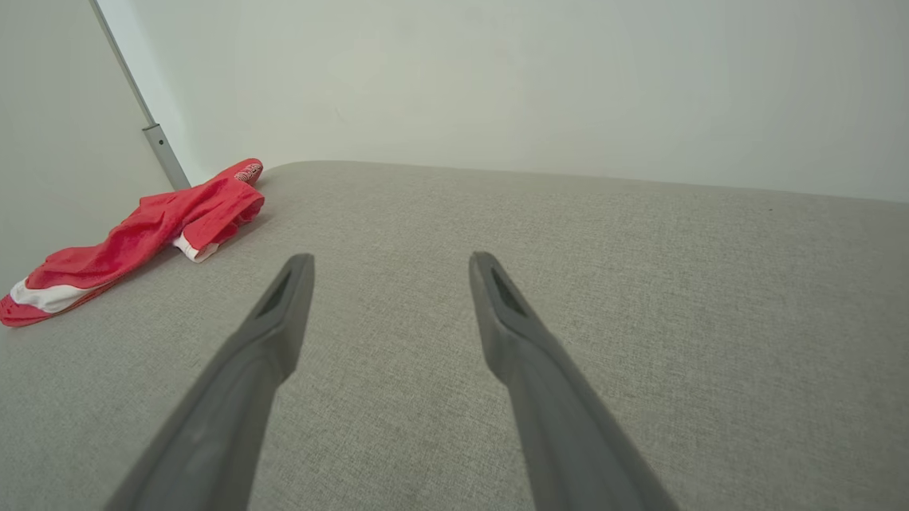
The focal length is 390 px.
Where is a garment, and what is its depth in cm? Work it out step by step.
Position in the image: (150, 235)
Opposite edges: (12, 289), (262, 196)
Apparent size = sqrt((262 - 12)**2 + (289 - 196)**2) = 267 px
Physical size ~ 27.3 cm
Depth = focal length * physical size / apparent size = 390 * 27.3 / 267 = 39.9 cm
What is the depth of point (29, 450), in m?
0.23
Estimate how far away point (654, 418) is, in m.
0.16
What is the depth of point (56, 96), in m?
0.80
